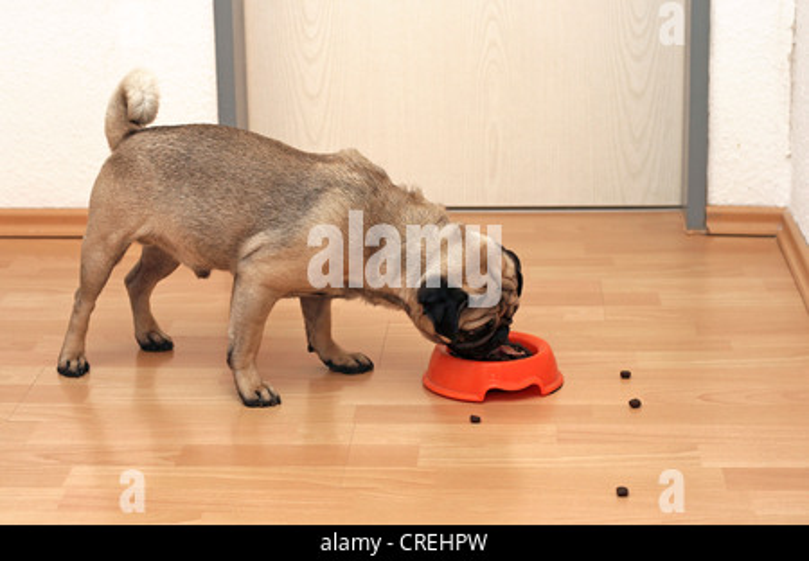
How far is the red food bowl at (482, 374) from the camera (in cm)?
332.2
